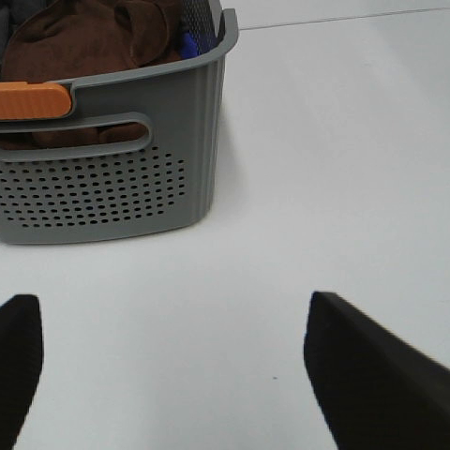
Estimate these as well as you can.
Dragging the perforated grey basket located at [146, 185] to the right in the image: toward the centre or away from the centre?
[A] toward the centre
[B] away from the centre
A
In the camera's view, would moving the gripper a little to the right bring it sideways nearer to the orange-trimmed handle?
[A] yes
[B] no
B
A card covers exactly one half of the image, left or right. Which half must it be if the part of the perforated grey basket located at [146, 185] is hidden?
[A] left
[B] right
A
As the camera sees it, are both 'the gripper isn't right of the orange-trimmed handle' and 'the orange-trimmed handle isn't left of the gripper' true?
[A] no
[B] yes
A
